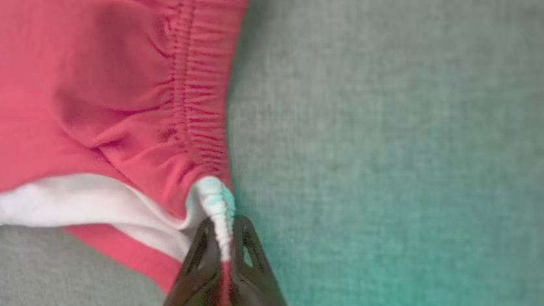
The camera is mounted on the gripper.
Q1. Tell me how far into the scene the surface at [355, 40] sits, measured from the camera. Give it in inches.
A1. I'd say 4.3 in.

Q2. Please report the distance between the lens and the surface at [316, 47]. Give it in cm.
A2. Roughly 11.3 cm.

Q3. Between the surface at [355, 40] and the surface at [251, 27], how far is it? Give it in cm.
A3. The distance is about 3.5 cm.

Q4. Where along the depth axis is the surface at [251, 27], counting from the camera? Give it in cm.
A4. 11.7 cm.

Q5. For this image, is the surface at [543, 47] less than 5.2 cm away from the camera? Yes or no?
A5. no

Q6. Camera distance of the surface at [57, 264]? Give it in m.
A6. That's 0.141 m.

